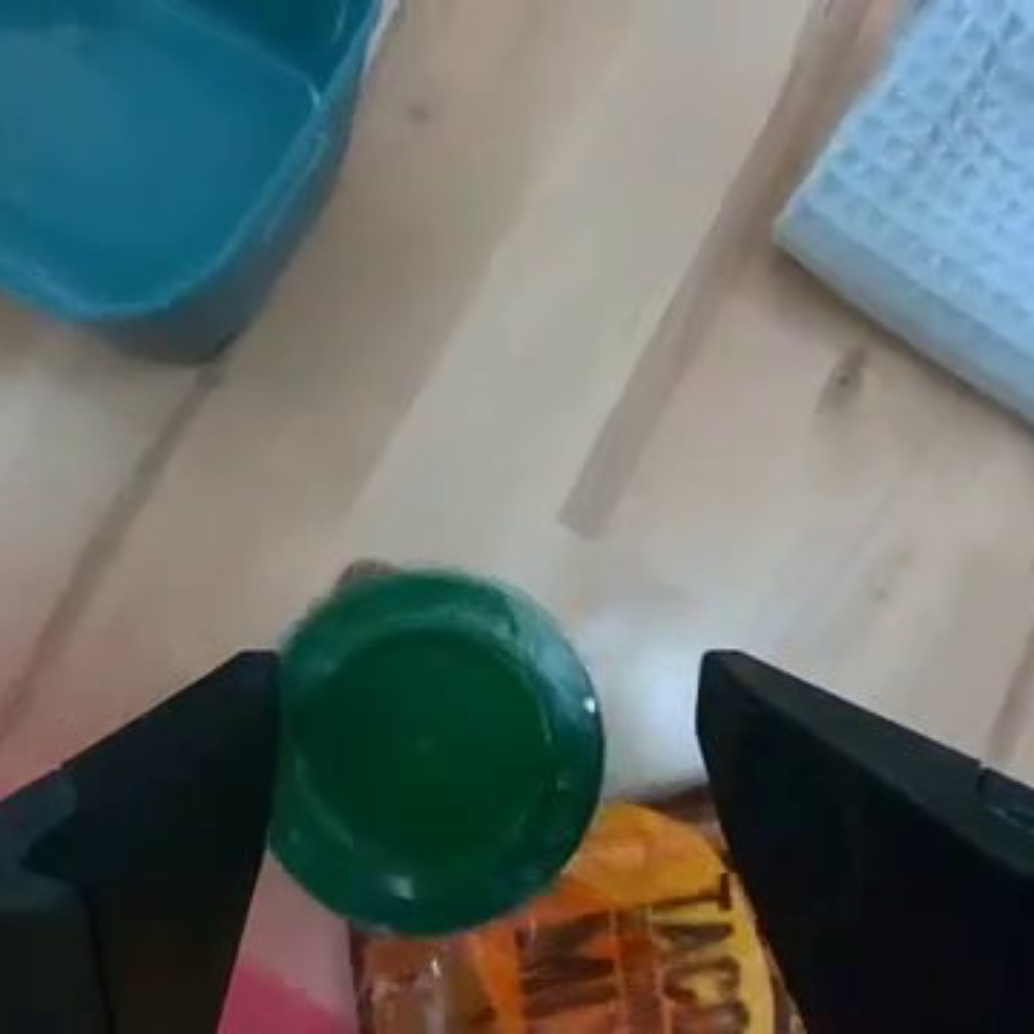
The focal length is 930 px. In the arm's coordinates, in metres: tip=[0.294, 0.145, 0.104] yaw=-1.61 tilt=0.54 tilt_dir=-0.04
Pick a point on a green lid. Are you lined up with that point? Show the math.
Green lid: pixel (435, 753)
Where the gripper would land: (493, 688)
Offset right in the picture ≈ -0.007 m
Offset up in the picture ≈ -0.007 m
Picture right, in the arm's axes = (cos(yaw), sin(yaw)) = (cos(-1.61), sin(-1.61)) = (-0.039, -0.999)
Picture up, in the arm's axes = (-sin(yaw), cos(yaw)) = (0.999, -0.039)
Move = offset right × picture right + offset up × picture up = -0.007 × (-0.039, -0.999) + (-0.007) × (0.999, -0.039) = (-0.007, 0.007) m
Target = tip + move = (0.294, 0.145) + (-0.007, 0.007) = (0.287, 0.152) m
Distance to move = √((-0.007)² + 0.007²) = 0.010 m
Lined up (within 0.02 m)? 0.010 < 0.02, so yes
